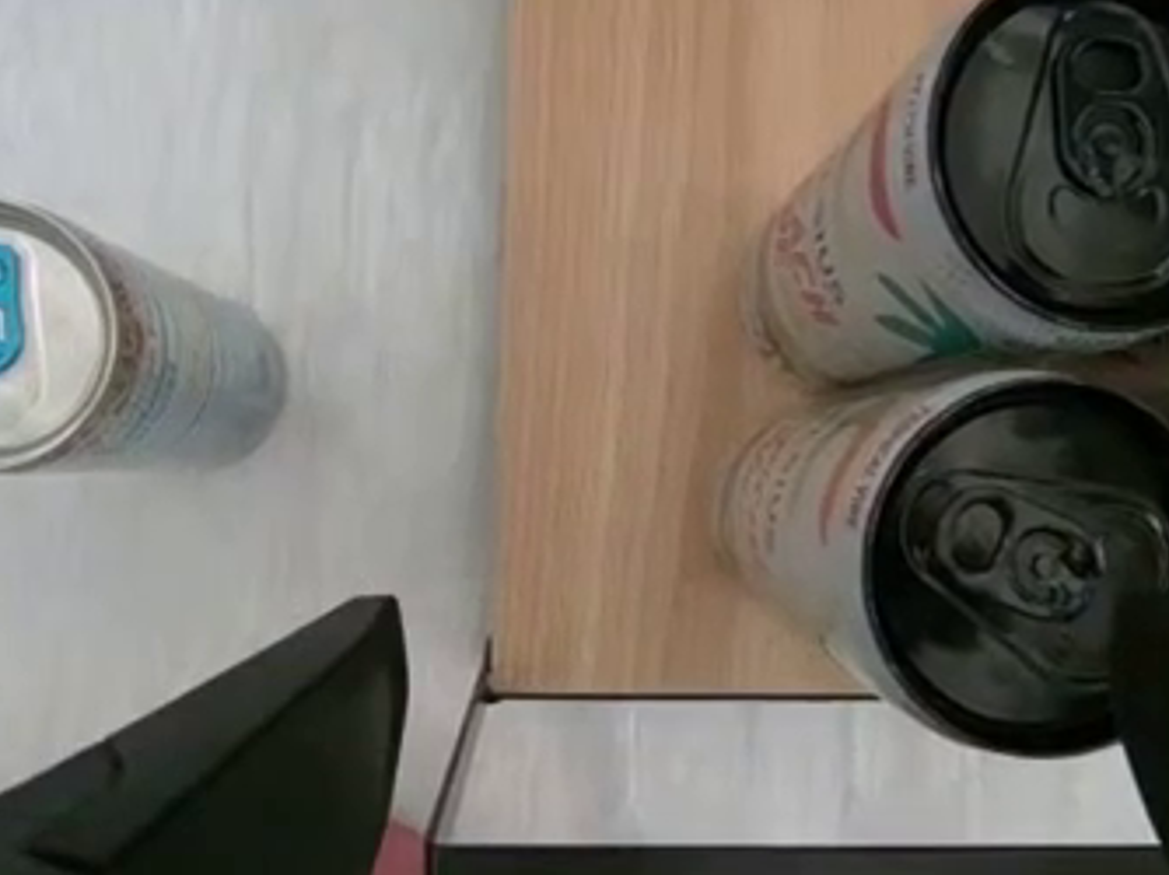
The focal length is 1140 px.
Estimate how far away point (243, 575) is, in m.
0.347
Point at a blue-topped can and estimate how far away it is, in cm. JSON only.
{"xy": [36, 355], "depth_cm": 21.2}
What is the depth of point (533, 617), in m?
0.310
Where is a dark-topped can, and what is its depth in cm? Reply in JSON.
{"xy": [1041, 208], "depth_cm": 16.2}
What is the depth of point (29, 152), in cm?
34.0
